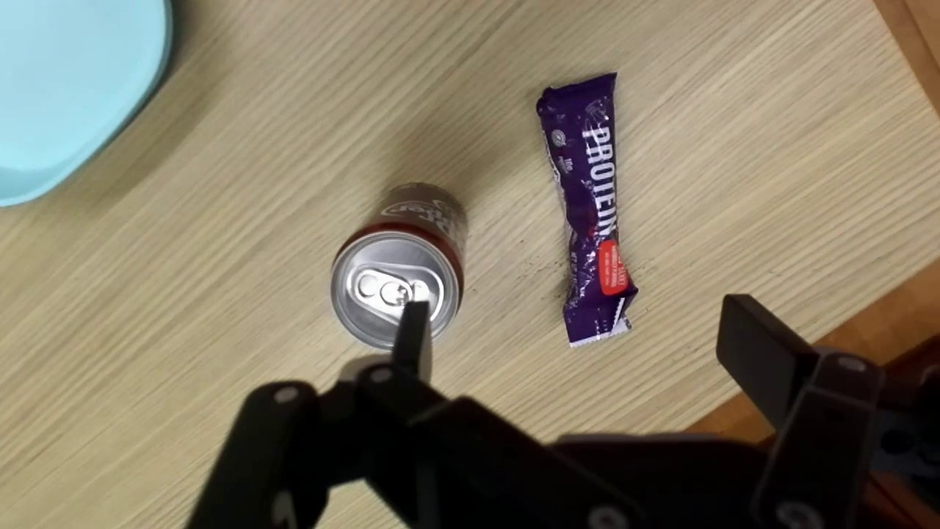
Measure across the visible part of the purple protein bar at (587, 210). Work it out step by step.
Real size ~ 14.5 cm
Edge pixels: (575, 82), (600, 339)
Size in the image = sqrt((600 - 575)**2 + (339 - 82)**2) = 258 px
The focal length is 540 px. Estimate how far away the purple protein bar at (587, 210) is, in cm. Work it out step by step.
Distance from the camera = focal length * real size / size in the image = 540 * 14.5 / 258 = 30.3 cm
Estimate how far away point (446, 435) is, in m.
0.088
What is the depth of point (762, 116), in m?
0.302
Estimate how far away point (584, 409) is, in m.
0.360
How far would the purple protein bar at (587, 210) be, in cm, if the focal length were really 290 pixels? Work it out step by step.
Distance from the camera = focal length * real size / size in the image = 290 * 14.5 / 258 = 16.3 cm
